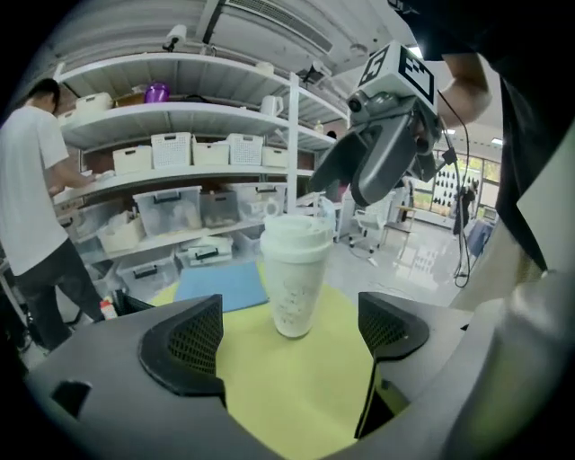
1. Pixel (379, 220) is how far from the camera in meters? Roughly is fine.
Approximately 1.7 m
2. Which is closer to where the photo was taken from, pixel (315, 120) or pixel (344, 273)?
Pixel (344, 273)
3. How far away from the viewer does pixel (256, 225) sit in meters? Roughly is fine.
Approximately 1.2 m
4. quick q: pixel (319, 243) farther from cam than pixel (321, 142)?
No
